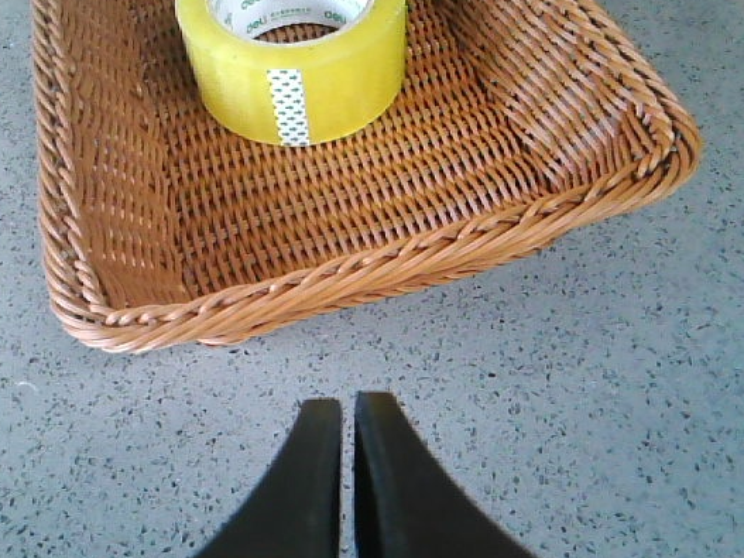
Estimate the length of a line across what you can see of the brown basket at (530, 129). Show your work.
Real size: about 24.8 cm
Edges: (40, 153), (698, 153)
Size in the image = 698 - 40 = 658 px
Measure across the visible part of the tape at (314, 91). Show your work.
Real size: about 10.2 cm
Edges: (187, 50), (404, 50)
Size in the image = 404 - 187 = 217 px
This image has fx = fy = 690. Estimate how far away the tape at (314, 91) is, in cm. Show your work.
Distance from the camera = focal length * real size / size in the image = 690 * 10.2 / 217 = 32.4 cm
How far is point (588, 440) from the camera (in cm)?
26.4
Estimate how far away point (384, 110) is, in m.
0.354
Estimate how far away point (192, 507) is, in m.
0.258
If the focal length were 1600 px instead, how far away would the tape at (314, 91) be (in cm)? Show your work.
Distance from the camera = focal length * real size / size in the image = 1600 * 10.2 / 217 = 75.2 cm
